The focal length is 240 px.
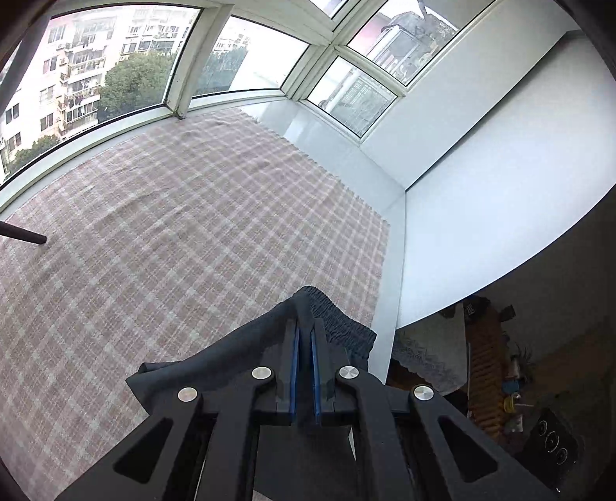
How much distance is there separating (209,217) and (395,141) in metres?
0.971

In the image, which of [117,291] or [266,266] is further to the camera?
[266,266]

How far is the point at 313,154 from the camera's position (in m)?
0.753

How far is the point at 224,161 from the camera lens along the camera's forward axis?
1.626ft

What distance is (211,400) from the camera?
0.063 m

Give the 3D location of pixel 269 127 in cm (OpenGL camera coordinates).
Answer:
(-12.5, 40.2, -70.6)

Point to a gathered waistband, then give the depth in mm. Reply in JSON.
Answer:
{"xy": [337, 317], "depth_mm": 375}

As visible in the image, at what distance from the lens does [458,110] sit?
78.2cm

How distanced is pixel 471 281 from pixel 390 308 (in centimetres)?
20.2

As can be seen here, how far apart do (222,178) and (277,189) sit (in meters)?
0.133

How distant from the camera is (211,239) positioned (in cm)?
37.4

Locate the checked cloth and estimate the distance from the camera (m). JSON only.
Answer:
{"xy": [173, 231], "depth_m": 0.340}

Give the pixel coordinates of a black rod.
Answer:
(20,233)

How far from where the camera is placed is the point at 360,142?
108.9cm

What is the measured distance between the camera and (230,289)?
34.6cm

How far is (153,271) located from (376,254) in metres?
0.517

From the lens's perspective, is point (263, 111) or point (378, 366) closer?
point (378, 366)

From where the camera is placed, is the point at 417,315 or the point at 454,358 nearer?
the point at 417,315

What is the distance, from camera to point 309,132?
2.818 feet

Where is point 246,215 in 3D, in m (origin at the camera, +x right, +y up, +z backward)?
(-0.116, 0.067, -0.443)

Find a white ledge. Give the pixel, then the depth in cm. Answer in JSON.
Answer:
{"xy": [392, 283], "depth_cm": 58.9}
